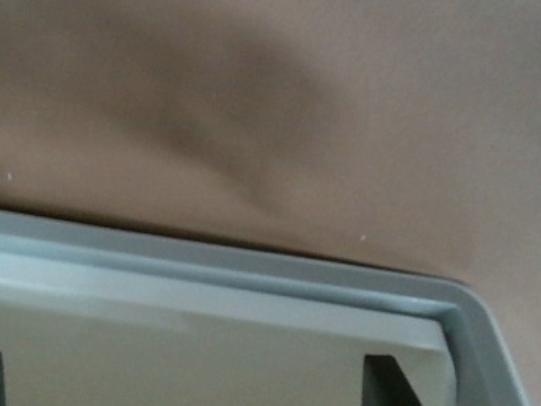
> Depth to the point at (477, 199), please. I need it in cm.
20.6
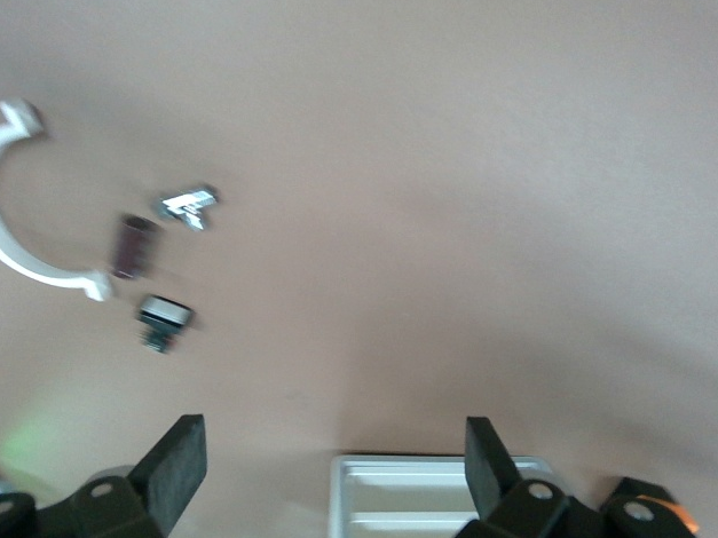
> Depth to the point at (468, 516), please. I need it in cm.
52.2
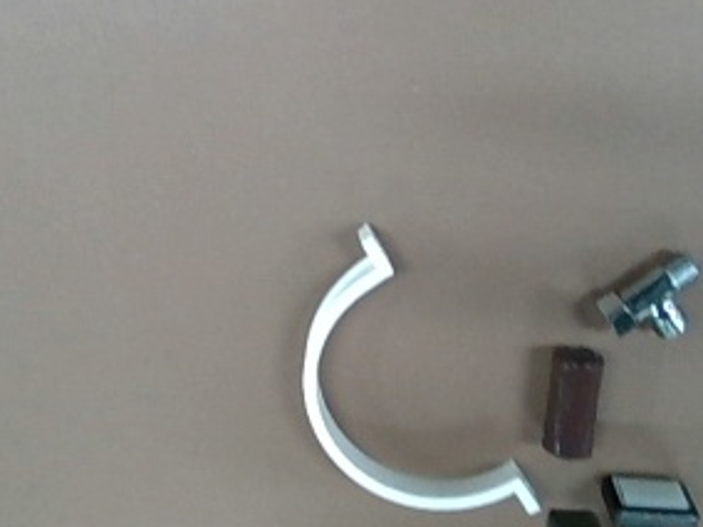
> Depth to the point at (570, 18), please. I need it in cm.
52.5
